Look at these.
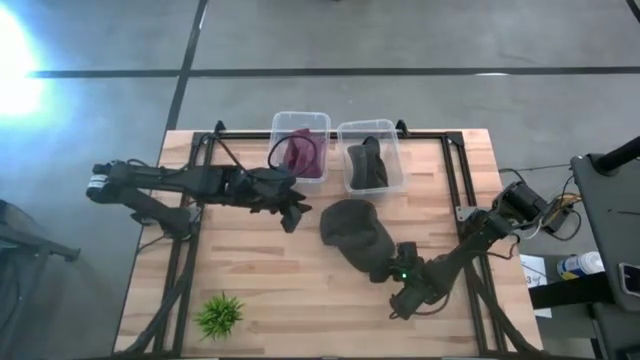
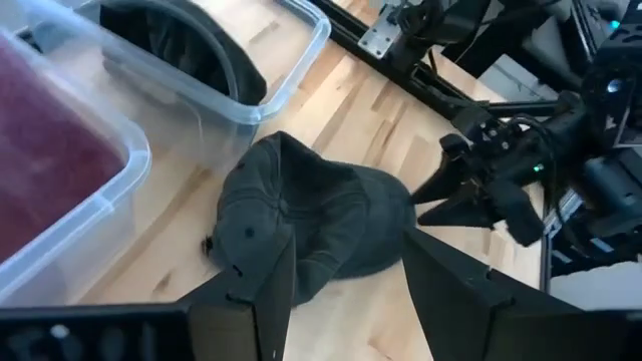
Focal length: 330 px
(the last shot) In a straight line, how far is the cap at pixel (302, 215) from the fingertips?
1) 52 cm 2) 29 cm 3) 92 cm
2)
